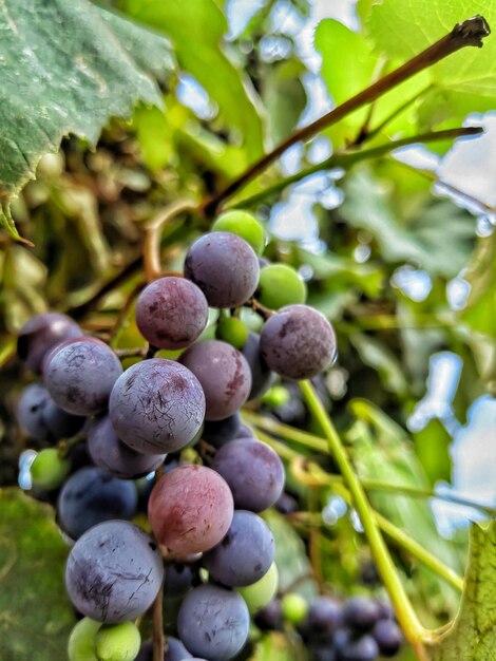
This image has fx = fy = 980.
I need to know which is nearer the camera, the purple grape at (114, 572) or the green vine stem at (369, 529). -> the purple grape
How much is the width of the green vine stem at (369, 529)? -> 0.3 cm
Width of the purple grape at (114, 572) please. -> 1.7 cm
